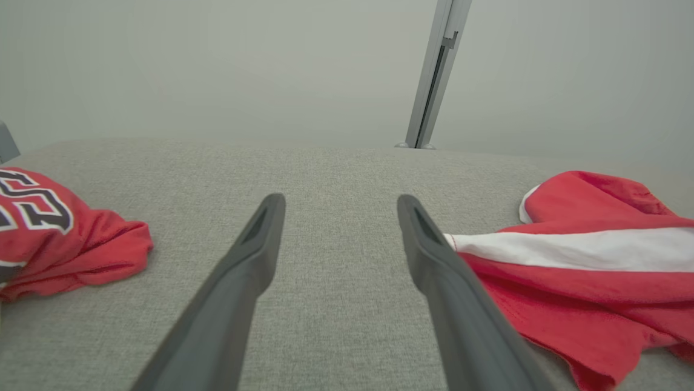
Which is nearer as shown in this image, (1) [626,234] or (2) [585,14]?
(1) [626,234]

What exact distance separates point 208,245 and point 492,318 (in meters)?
0.217

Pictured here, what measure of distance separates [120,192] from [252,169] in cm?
12.4

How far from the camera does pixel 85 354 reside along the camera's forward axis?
16.1 cm

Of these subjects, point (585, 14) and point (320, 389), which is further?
point (585, 14)

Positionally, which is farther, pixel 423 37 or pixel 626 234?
pixel 423 37

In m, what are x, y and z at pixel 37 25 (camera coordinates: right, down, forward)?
(-0.609, -0.334, 0.541)

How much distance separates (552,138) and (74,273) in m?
0.940

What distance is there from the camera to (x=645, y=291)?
189 millimetres

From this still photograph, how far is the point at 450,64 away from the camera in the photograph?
0.645 metres

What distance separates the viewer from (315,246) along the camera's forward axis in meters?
0.240

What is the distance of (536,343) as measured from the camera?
18.1cm

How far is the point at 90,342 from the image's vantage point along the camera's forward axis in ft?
0.545

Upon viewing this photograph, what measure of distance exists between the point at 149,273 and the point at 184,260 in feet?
0.074

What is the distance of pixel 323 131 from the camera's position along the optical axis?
0.714m

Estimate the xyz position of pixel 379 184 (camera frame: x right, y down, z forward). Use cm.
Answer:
(3.5, -1.2, 32.6)

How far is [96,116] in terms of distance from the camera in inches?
25.77
